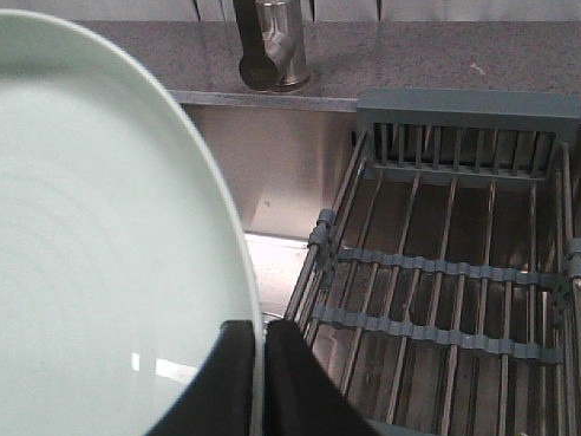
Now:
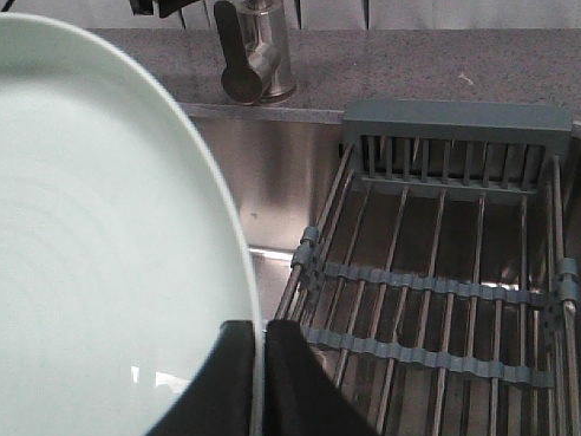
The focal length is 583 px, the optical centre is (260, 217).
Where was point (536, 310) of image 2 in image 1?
[545, 291]
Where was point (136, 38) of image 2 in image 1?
[152, 29]
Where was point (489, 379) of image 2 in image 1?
[499, 356]
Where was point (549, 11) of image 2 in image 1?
[559, 4]
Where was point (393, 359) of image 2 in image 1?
[406, 337]
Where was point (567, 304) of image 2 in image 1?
[576, 281]
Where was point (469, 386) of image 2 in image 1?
[479, 363]
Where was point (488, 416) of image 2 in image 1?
[498, 391]
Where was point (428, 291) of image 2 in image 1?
[439, 273]
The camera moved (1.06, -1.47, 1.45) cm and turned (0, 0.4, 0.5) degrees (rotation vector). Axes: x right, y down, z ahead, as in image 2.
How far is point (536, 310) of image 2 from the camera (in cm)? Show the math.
Same point in image 1: (545, 291)
Lens distortion: small
Without the rotation = (545, 291) rotated by (0, -0.4, -0.5) degrees = (541, 288)
Parallax in y = 288 - 310 = -22 px
Pixels from centre = 288 - 217 = 71 px
Depth = (focal length * move down - pixels from centre * move ahead) / parallax = (583 * (-1.47) - 71 * 1.45) / (-22) = (-857.01 - 102.95) / (-22) = -959.96 / (-22) = 43.6 cm
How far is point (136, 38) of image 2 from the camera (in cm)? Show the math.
Same point in image 1: (152, 29)
Lens distortion: small
Without the rotation = (152, 29) rotated by (0, -0.4, -0.5) degrees = (146, 30)
Parallax in x = 146 - 136 = 10 px
Pixels from centre = 146 - 260 = -114 px
Depth = (focal length * move right - pixels from centre * move ahead) / parallax = (583 * 1.06 - (-114) * 1.45) / 10 = (617.98 - (-165.3)) / 10 = 783.28 / 10 = 78.3 cm
